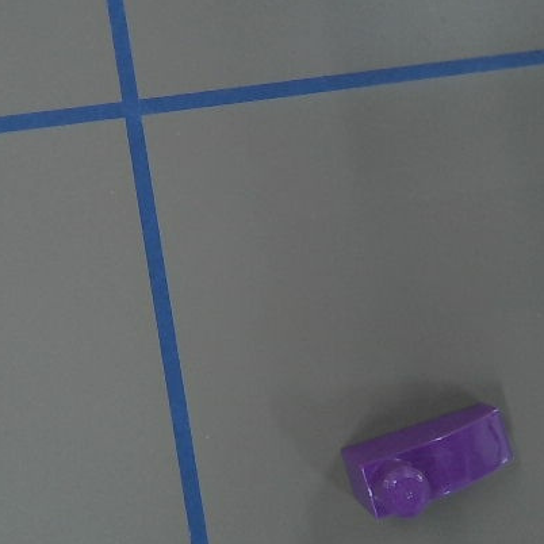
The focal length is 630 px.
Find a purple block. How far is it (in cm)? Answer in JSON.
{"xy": [402, 470], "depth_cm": 32.8}
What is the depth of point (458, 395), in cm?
38.6
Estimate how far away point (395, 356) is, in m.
0.384
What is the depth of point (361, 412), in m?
0.380
